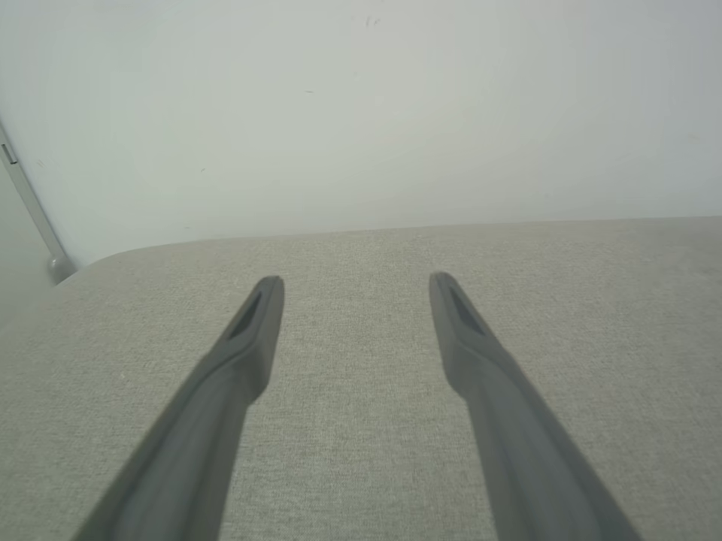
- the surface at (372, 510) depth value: 19 cm
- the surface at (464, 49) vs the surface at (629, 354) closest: The surface at (629, 354)
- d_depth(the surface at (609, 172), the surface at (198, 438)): 56 cm
